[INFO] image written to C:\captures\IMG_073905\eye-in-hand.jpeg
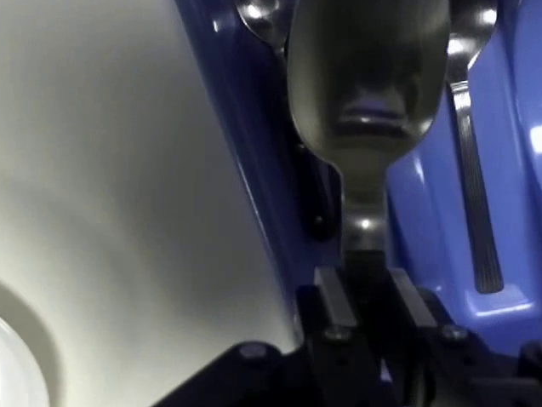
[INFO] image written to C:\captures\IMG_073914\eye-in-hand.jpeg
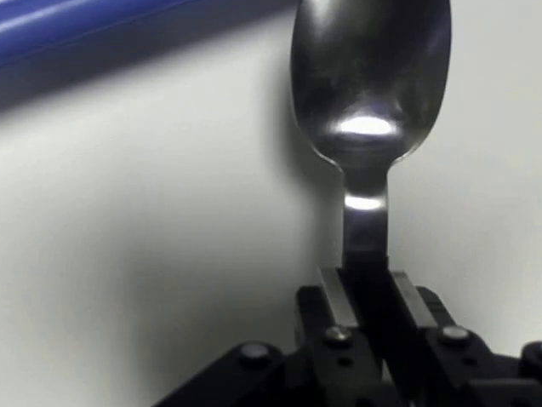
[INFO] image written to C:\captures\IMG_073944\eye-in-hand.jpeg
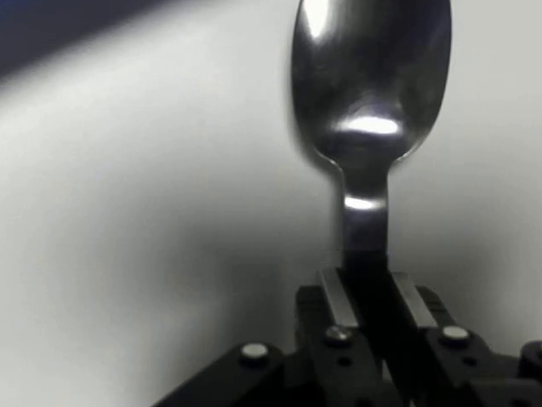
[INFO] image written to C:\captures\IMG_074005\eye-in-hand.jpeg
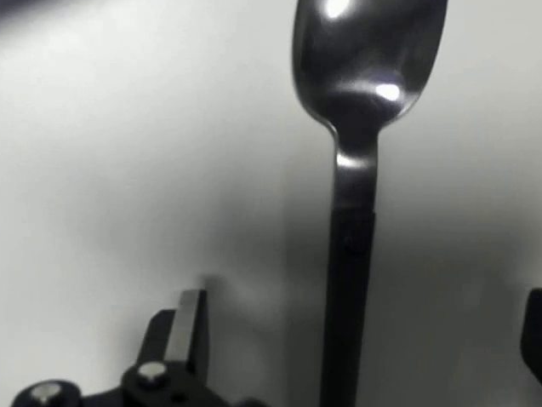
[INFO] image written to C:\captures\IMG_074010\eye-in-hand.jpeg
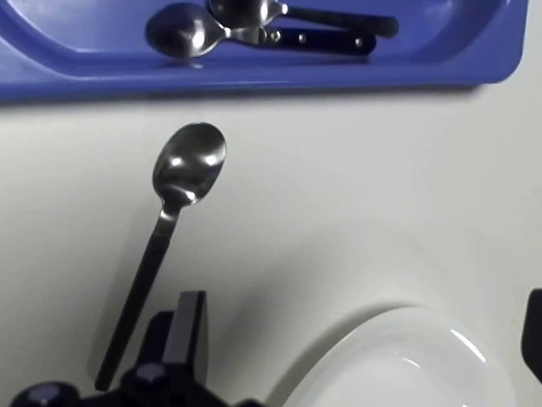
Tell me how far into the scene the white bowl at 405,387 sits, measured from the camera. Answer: 48.4 cm
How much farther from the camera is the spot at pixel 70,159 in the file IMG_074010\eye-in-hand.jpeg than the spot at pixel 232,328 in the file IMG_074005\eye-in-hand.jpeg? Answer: 17.4 cm
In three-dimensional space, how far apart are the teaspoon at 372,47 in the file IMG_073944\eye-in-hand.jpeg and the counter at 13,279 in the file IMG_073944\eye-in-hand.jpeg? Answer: 11.6 cm
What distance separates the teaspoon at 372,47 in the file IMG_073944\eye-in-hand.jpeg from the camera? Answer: 15.9 cm
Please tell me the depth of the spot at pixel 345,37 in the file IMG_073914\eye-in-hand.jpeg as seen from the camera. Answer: 15.8 cm
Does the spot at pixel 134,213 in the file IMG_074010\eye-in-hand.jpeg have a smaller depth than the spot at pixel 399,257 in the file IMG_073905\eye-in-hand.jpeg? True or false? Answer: false
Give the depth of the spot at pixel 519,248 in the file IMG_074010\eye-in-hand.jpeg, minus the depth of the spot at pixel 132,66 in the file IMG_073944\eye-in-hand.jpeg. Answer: 33.9 cm
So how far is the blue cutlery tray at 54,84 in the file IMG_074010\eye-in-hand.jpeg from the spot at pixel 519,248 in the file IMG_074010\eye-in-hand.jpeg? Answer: 39.1 cm
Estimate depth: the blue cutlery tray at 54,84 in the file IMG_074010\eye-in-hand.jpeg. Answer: 29.7 cm
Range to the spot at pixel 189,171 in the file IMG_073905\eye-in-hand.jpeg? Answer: 31.7 cm
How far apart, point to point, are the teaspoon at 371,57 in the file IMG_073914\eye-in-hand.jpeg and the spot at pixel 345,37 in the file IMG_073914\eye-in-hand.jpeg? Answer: 0.9 cm
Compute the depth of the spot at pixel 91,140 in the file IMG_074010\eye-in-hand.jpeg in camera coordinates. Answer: 35.4 cm
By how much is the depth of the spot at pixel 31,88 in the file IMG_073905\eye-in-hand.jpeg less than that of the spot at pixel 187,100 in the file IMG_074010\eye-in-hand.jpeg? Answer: 6.3 cm
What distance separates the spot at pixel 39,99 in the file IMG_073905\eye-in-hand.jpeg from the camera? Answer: 31.0 cm
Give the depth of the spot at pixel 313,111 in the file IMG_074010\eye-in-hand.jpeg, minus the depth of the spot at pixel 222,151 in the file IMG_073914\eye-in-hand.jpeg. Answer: 20.4 cm
